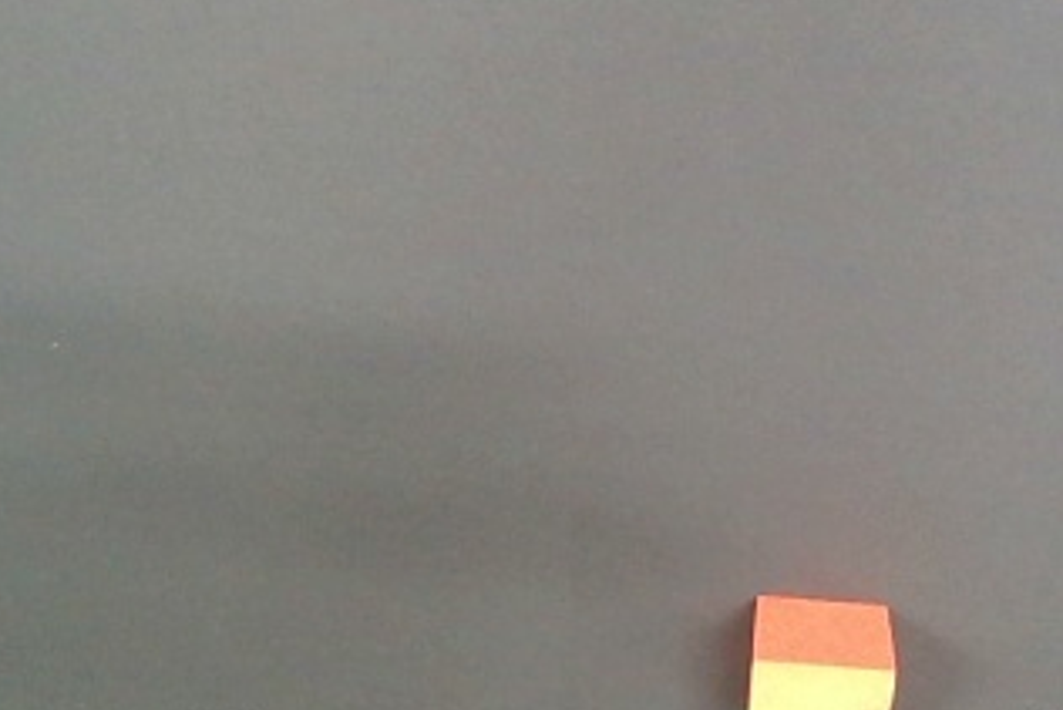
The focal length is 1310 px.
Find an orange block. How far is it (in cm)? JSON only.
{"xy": [822, 654], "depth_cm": 55.7}
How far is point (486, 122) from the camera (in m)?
0.562
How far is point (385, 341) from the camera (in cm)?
58.7
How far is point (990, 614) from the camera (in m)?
0.598
